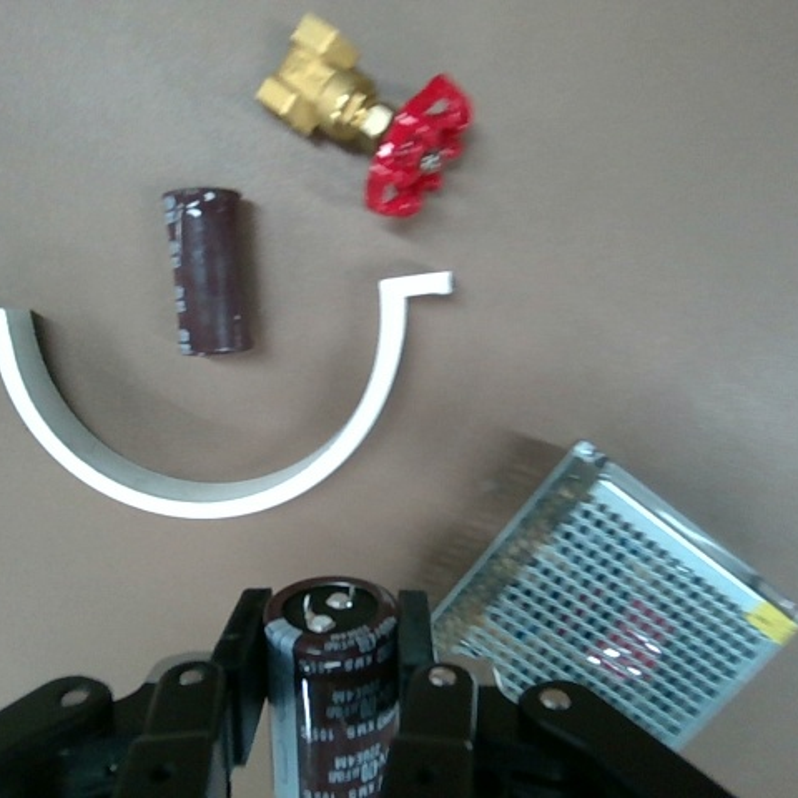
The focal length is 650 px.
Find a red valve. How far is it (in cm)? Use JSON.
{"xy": [421, 142], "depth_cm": 21.2}
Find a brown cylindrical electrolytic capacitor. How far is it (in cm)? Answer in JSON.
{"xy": [198, 215], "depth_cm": 23.6}
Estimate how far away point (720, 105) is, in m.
0.246
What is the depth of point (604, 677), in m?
0.254
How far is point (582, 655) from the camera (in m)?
0.252
